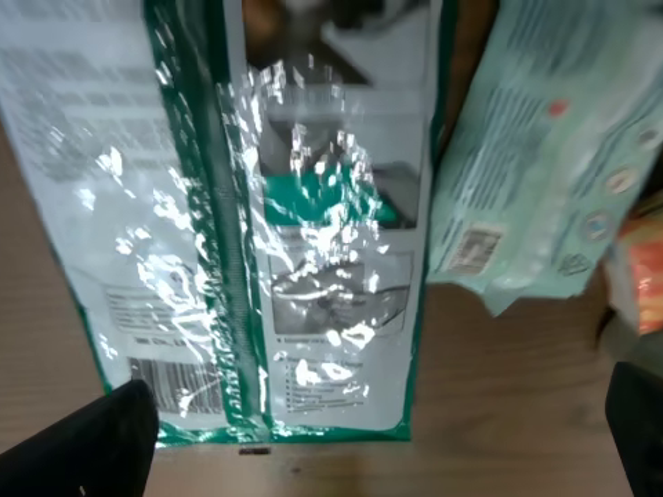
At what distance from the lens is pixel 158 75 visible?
0.125 meters

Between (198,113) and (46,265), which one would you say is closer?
(198,113)

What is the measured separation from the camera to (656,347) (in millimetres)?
177

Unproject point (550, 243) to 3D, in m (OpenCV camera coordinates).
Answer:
(0.084, -0.002, 0.164)

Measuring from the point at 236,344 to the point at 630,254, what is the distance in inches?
6.16

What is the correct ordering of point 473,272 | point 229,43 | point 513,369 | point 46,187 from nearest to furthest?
point 229,43 → point 46,187 → point 473,272 → point 513,369

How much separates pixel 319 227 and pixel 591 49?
0.096 metres

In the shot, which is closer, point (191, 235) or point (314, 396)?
point (191, 235)

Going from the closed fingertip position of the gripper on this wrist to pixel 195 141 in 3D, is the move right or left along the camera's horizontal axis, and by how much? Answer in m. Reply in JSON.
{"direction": "left", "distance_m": 0.048}

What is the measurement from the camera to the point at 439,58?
12.8cm

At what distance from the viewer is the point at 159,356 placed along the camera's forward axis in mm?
185

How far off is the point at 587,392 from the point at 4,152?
284 mm

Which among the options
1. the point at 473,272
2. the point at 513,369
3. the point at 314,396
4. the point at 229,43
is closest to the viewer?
the point at 229,43

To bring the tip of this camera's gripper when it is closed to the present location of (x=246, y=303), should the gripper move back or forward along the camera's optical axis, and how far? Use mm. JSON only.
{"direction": "forward", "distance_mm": 74}

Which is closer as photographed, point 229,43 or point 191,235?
point 229,43

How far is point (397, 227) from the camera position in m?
0.151

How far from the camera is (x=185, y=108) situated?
13.0cm

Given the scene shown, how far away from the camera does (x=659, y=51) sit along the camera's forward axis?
11.9cm

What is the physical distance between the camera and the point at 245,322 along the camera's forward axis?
174 millimetres

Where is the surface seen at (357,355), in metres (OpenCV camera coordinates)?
(0.011, 0.044, 0.183)

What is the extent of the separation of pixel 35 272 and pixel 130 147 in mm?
75

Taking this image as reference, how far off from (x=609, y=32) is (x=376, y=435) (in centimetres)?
19.0

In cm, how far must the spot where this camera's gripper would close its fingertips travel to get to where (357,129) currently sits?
7.9

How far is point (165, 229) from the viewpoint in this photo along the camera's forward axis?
0.153 metres

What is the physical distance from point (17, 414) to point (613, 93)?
274mm

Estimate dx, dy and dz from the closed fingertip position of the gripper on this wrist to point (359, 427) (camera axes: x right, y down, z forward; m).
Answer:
(0.006, 0.050, 0.117)

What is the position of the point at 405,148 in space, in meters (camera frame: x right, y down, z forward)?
(0.023, -0.031, 0.136)
